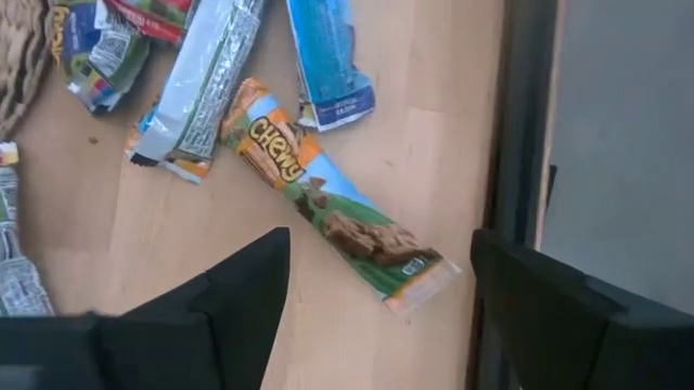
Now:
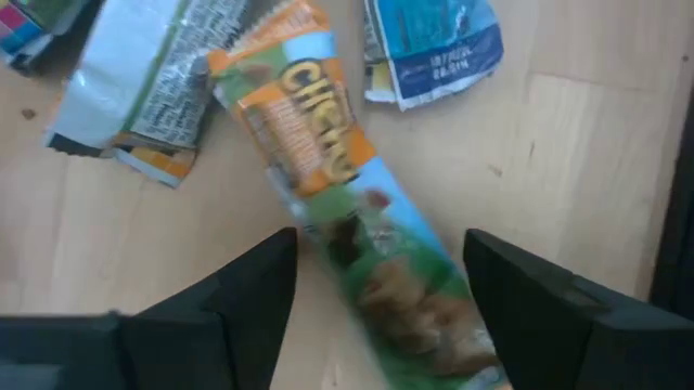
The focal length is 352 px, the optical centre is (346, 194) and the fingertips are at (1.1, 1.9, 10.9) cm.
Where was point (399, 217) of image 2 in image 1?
[331, 189]
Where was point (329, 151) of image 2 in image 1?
[282, 165]
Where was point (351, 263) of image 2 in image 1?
[313, 218]
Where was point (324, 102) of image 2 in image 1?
[274, 139]
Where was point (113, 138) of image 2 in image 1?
[168, 153]
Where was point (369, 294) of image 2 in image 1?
[328, 230]
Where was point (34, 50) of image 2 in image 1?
[109, 102]
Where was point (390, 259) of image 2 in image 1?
[331, 212]
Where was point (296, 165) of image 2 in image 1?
[268, 176]
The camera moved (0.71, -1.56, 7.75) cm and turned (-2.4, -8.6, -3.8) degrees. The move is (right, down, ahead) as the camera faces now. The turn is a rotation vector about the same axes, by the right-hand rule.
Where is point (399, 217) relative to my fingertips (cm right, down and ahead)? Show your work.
In image 1: (331, 189)
Lens distortion: small
With the camera's turn undone = (331, 189) rotated by (2.4, 8.6, 3.8) degrees = (385, 175)
Parallax in y = 175 - 217 = -42 px
Pixels from centre = 175 - 194 = -19 px
Depth = (focal length · move down - pixels from centre · move ahead) / parallax = (352 · (-1.56) - (-19) · 7.75) / (-42) = (-549.12 - (-147.25)) / (-42) = -401.87 / (-42) = 9.6 cm
Right of the camera = (x - centre x) · depth / focal length = (399 - 346) · 9.6 / 352 = 1.4 cm
Down from the camera = (y - centre y) · depth / focal length = (217 - 194) · 9.6 / 352 = 0.6 cm
Offset = (right, down, depth) - fingertips = (1.4, 0.6, 9.6) - (1.1, 1.9, 10.9) = (0.3, -1.3, -1.3) cm
Between the fingers? maybe
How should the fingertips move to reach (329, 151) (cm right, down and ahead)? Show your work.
In image 1: (282, 165)
Lens distortion: small
With the camera's turn undone = (282, 165) rotated by (2.4, 8.6, 3.8) degrees = (338, 148)
Parallax in x = 338 - 329 = 9 px, too small to triangulate
Depth by eye ≈ 9.2 cm
Right of the camera = (x - centre x) · depth / focal length = (329 - 346) · 9.2 / 352 = -0.4 cm
Down from the camera = (y - centre y) · depth / focal length = (151 - 194) · 9.2 / 352 = -1.1 cm
Offset = (right, down, depth) - fingertips = (-0.4, -1.1, 9.2) - (1.1, 1.9, 10.9) = (-1.5, -3.0, -1.7) cm
Between the fingers? no
